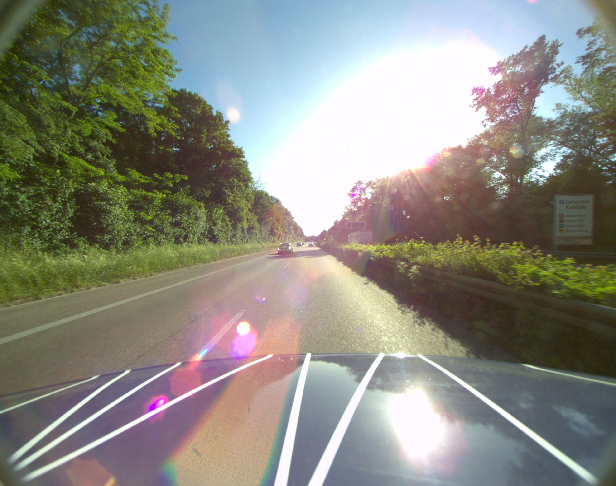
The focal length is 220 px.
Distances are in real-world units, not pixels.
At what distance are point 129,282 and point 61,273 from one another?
91.7 inches

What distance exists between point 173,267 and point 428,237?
35.8 meters

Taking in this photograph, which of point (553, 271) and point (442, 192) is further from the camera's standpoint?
point (442, 192)

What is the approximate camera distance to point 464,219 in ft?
92.5

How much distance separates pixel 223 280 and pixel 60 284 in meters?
5.18

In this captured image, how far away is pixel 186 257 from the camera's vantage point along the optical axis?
15.0 meters

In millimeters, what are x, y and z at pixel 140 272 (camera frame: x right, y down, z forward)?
(-8199, 1335, 10525)

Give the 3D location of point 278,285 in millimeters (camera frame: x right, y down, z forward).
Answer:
(-1204, 1548, 8375)

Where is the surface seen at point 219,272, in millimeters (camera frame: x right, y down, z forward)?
(-5212, 1559, 12584)

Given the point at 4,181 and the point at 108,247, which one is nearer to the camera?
the point at 4,181

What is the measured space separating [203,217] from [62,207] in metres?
14.4

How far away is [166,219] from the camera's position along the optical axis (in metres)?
18.8

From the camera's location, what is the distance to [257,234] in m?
48.2

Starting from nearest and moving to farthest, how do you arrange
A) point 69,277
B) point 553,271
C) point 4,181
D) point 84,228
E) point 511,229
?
point 553,271 < point 69,277 < point 4,181 < point 84,228 < point 511,229

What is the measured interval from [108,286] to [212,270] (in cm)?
499

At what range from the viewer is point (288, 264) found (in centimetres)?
1581

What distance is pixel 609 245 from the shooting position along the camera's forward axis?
14517mm

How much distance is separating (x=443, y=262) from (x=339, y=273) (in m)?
5.74

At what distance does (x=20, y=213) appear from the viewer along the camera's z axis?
30.6ft

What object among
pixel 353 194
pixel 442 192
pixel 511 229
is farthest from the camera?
pixel 353 194

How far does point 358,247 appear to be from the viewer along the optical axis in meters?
16.0

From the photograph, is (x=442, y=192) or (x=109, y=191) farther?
(x=442, y=192)

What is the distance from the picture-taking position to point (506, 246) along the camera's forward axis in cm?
2112
